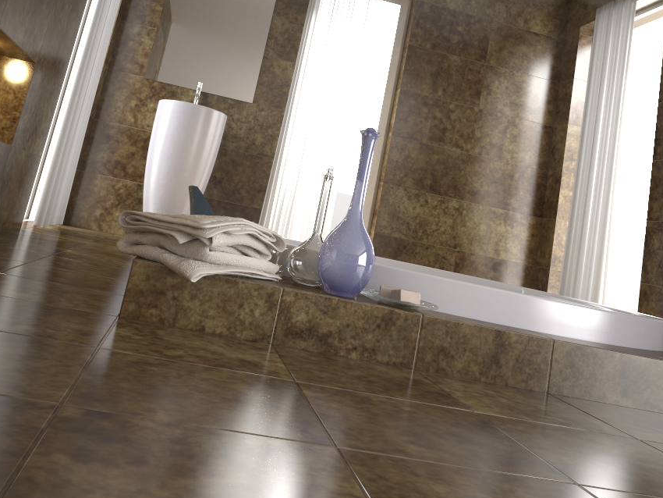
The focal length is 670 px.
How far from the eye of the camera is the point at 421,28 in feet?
16.1

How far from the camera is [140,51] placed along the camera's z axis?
14.8 feet

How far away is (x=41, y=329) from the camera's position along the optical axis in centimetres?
122

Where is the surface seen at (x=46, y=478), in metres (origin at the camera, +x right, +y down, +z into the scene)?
(-0.25, 0.19, 0.64)

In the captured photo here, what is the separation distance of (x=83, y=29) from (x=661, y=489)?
13.8 ft

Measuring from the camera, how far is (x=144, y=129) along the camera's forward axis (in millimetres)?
4552

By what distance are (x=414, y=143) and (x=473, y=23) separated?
1.07 metres

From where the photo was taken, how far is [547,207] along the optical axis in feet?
16.9

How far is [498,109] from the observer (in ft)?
16.7

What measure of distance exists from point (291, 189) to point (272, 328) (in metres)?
3.22

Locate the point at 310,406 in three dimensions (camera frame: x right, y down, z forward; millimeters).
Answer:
(-33, 229, 1100)

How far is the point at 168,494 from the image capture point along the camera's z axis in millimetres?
665

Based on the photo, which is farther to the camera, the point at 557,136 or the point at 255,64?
the point at 557,136

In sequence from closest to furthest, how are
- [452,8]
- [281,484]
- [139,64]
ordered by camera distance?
[281,484]
[139,64]
[452,8]

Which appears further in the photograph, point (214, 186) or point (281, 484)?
point (214, 186)

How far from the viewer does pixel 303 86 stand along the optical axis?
4.75 metres

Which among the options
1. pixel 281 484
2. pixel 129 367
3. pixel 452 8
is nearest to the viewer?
pixel 281 484

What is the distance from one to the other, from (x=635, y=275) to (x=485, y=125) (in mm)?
1457

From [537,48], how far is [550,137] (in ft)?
2.32

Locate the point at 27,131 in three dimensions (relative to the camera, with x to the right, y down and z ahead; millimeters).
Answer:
(-1335, -506, 2915)

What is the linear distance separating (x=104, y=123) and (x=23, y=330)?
3606mm

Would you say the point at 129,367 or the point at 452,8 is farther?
the point at 452,8

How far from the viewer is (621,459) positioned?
3.90 feet
